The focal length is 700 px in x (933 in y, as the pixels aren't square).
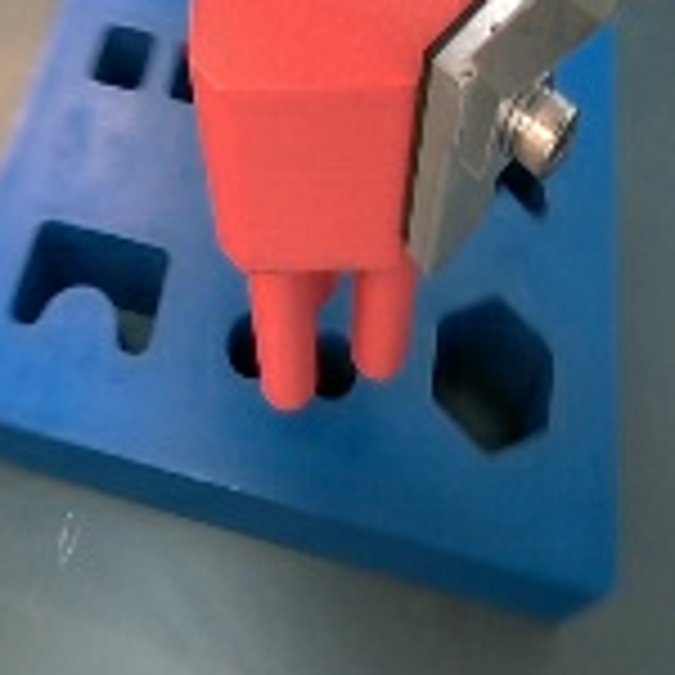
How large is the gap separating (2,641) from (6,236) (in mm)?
109

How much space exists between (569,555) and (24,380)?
0.588 feet

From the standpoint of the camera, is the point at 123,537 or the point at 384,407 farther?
the point at 123,537

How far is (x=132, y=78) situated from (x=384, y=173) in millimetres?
205

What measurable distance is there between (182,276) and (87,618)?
0.328 ft

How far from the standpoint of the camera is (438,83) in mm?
110

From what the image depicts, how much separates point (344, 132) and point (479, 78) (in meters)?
0.03

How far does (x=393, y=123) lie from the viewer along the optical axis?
11.8 cm

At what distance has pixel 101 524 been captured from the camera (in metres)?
0.27

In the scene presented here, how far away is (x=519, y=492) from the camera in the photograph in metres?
0.23

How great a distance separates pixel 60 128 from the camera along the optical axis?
0.26 m

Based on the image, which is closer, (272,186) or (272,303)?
(272,186)

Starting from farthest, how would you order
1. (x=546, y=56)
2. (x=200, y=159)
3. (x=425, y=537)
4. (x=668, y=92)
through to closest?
1. (x=668, y=92)
2. (x=200, y=159)
3. (x=425, y=537)
4. (x=546, y=56)

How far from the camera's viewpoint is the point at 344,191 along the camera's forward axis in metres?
0.13

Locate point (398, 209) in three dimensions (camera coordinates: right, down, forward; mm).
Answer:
(11, -18, 133)

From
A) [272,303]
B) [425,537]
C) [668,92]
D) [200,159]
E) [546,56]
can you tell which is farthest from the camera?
[668,92]

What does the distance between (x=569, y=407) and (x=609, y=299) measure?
3.6 centimetres

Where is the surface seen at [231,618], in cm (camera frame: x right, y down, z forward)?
(-3.9, 7.6, 26.0)

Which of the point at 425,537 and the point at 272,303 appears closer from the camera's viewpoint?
the point at 272,303

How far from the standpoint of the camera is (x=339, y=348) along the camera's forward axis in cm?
24.6

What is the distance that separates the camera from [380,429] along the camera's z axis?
0.23m

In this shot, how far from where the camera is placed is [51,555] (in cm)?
26.2

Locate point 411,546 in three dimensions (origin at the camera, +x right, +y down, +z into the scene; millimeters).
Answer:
(23, 49, 228)
